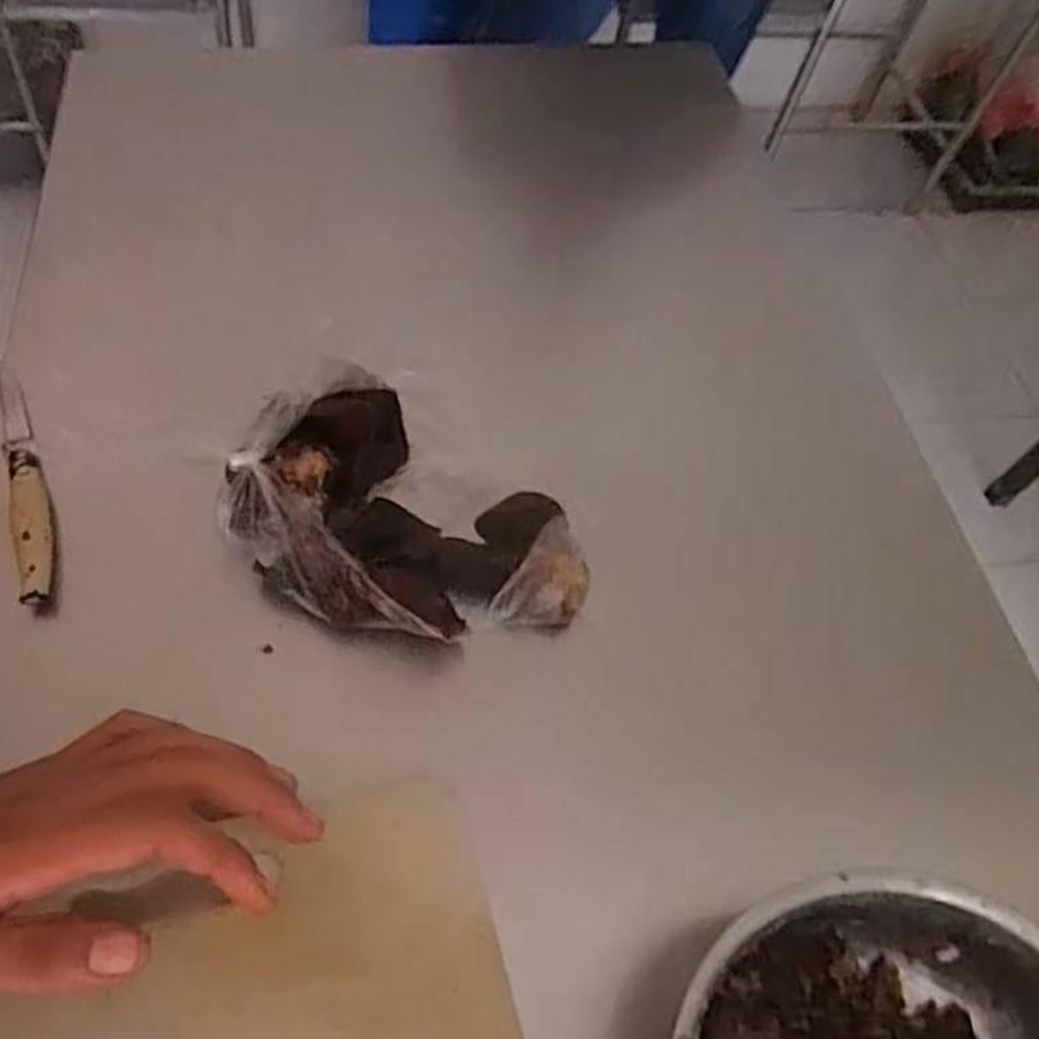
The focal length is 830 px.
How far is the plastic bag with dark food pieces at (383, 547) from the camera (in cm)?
38.6
